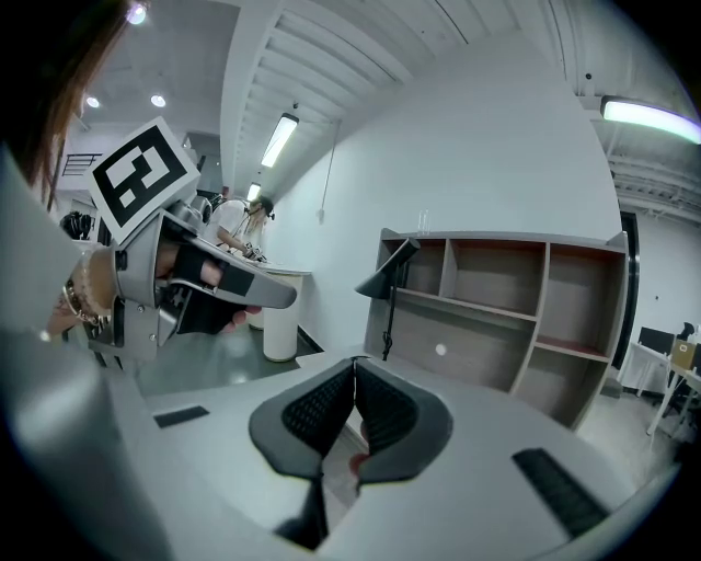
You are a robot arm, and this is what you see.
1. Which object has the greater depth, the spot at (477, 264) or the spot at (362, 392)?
the spot at (477, 264)
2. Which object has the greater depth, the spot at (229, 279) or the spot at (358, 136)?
the spot at (358, 136)
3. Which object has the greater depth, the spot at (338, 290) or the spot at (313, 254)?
the spot at (313, 254)
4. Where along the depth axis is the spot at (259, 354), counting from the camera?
1.2 m
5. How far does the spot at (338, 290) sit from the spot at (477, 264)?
0.9 m
